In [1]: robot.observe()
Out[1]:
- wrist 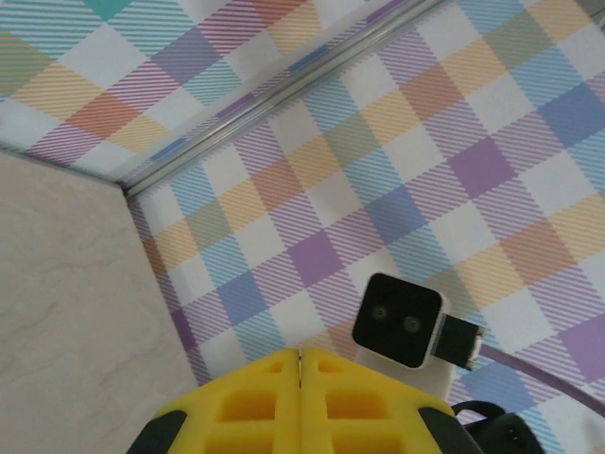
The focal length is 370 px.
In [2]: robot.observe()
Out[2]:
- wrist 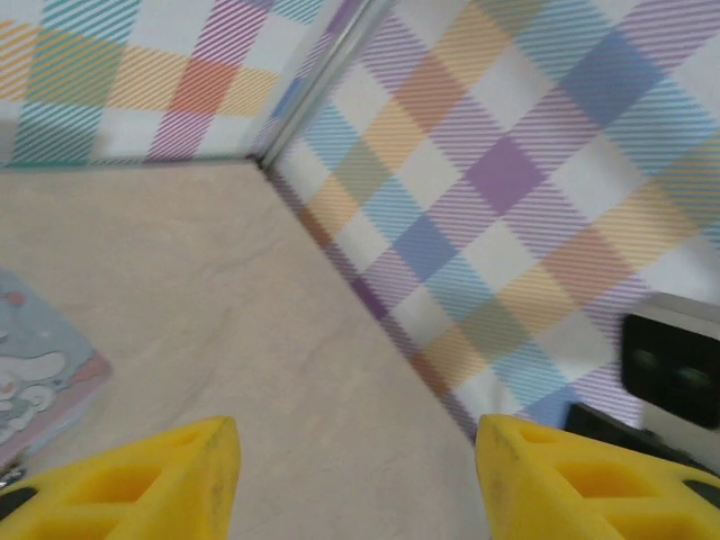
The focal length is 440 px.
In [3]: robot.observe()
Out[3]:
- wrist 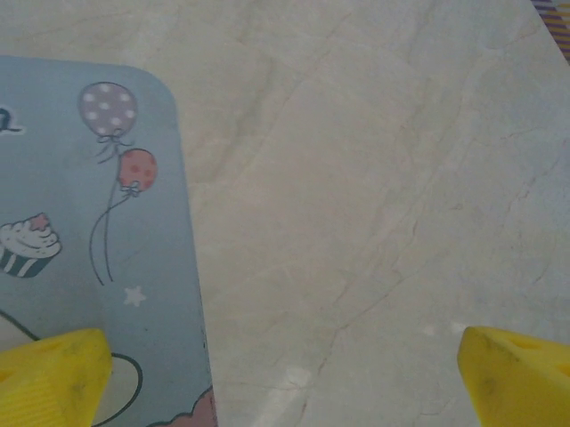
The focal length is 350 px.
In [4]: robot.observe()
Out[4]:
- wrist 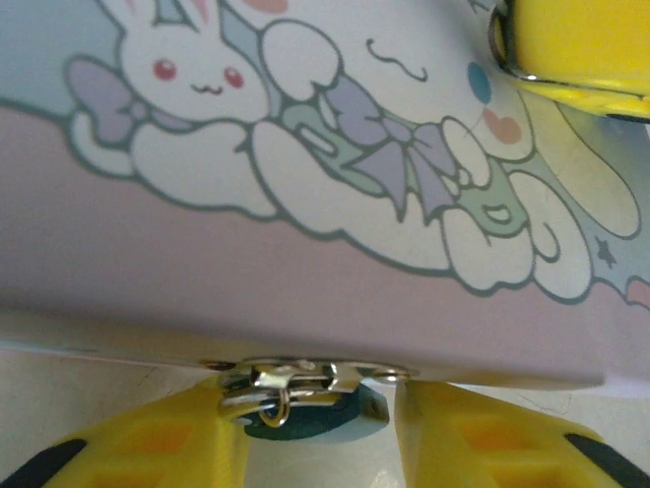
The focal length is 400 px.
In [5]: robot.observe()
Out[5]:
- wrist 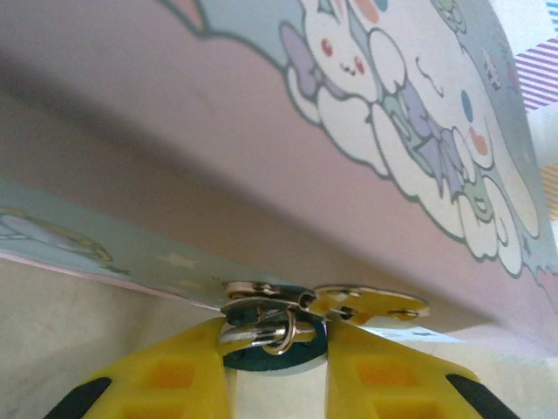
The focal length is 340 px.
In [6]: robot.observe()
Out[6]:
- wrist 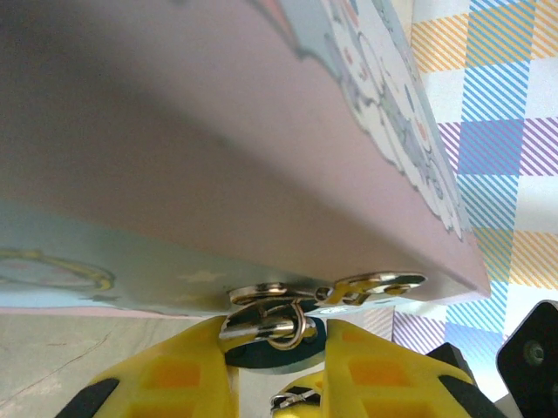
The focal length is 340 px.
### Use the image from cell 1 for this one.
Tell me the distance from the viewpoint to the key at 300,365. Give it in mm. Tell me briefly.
Close to 79 mm.

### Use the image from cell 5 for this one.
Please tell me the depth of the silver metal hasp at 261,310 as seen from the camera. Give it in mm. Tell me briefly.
Estimated at 75 mm.

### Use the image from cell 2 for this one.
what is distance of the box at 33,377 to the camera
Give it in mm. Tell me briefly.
319 mm or so.

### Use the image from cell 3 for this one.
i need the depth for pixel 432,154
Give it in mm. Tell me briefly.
Approximately 267 mm.

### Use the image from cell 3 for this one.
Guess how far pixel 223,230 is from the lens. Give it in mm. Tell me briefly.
190 mm or so.

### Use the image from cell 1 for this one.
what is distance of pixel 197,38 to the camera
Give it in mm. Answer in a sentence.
The depth is 570 mm.

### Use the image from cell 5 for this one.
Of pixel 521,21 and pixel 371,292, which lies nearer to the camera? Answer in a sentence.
It's pixel 371,292.

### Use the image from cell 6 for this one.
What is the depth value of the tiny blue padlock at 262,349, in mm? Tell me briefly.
79 mm from the camera.

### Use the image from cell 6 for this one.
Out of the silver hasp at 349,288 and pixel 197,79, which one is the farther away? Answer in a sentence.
The silver hasp at 349,288 sits farther back.

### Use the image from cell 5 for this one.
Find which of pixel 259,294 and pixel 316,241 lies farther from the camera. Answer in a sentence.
It's pixel 259,294.

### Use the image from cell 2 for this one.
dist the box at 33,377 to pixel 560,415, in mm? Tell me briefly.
Roughly 691 mm in a straight line.

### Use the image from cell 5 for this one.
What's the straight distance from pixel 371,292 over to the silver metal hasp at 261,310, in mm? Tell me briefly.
About 25 mm.

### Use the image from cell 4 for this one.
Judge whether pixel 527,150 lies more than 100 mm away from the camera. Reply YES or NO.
NO

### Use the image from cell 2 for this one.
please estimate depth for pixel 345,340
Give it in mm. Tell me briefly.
Close to 672 mm.

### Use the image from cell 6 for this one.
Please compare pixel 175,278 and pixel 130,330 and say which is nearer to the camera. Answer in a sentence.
Pretty sure it's pixel 175,278.

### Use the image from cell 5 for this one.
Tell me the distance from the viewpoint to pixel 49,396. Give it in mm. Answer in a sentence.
It's 76 mm away.

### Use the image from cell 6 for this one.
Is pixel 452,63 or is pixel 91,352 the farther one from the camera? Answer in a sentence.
Pixel 452,63 is deeper.

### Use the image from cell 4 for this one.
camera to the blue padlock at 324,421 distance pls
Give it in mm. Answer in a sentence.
It's roughly 80 mm from the lens.

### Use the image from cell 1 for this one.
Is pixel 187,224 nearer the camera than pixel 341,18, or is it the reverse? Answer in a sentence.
Pixel 341,18 is nearer.

